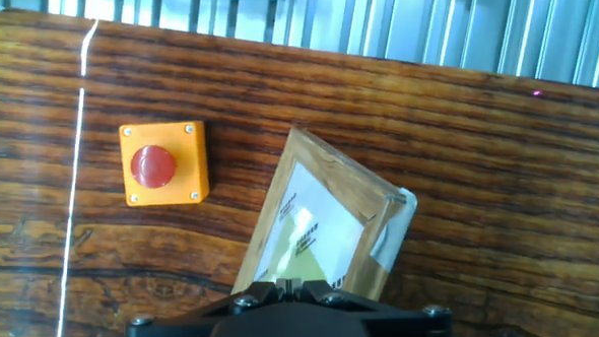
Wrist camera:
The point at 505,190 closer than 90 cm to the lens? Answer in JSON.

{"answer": true}

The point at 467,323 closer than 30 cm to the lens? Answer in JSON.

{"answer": false}

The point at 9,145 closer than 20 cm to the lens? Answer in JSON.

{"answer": false}

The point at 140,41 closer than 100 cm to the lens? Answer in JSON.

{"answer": true}

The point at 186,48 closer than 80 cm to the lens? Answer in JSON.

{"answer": true}

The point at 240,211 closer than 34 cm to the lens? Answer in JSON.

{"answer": false}

